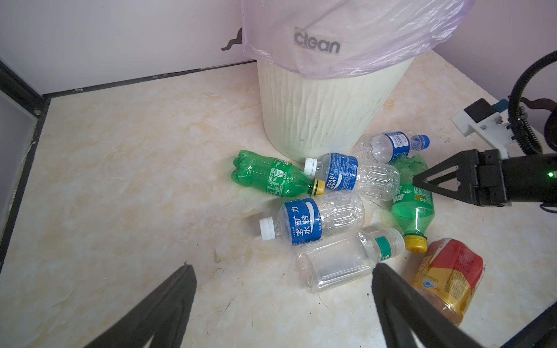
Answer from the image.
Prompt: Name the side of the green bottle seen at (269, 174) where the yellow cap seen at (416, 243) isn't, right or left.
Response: left

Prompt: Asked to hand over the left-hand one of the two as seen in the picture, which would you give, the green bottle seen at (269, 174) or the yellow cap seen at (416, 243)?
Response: the green bottle

